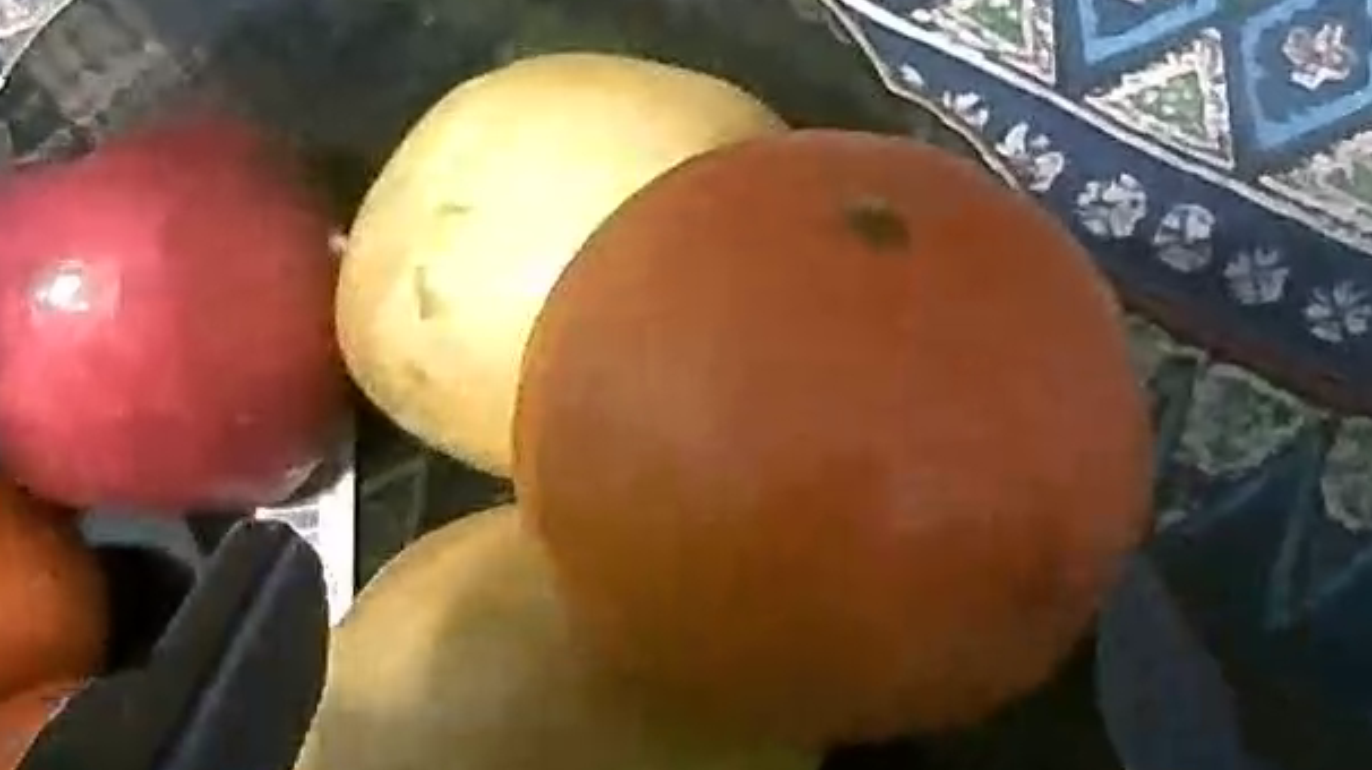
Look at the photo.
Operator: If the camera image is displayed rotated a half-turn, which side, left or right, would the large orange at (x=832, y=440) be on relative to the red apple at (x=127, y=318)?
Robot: left
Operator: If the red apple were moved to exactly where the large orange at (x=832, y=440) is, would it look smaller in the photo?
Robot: no
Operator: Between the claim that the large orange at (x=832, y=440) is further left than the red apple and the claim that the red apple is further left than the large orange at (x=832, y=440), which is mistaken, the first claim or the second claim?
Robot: the first claim
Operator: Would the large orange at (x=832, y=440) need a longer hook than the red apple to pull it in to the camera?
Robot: no
